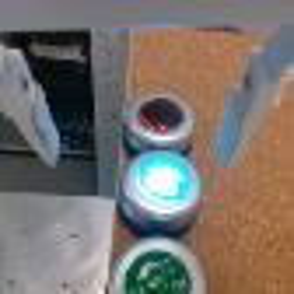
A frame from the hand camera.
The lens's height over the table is 282 mm.
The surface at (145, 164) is 45 mm above the table.
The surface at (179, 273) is 38 mm above the table.
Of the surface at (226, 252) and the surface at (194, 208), the surface at (194, 208) is higher.
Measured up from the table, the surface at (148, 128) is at 40 mm.
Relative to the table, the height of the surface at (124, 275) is 37 mm.
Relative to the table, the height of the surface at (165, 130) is 40 mm.
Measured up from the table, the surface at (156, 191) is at 44 mm.
